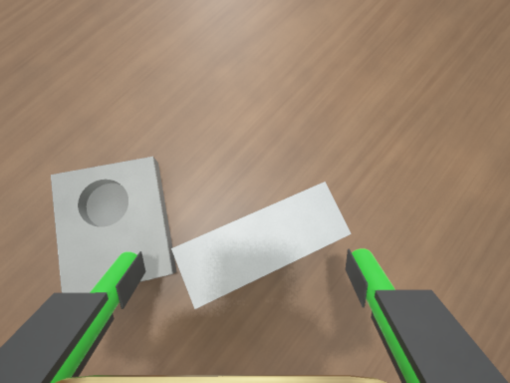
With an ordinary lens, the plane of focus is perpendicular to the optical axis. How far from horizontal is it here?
~13 deg

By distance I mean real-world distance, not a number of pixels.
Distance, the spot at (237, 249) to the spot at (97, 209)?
~10.1 centimetres

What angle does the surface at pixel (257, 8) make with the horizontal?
~0 deg

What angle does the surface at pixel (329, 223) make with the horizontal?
~0 deg

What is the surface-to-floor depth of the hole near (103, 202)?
~1.1 centimetres

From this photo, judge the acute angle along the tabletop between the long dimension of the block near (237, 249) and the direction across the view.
~24 deg

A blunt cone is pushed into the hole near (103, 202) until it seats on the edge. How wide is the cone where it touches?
~3.1 centimetres

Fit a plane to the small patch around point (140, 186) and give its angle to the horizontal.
~0 deg

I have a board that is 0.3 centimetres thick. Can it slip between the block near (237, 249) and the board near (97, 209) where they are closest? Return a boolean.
true

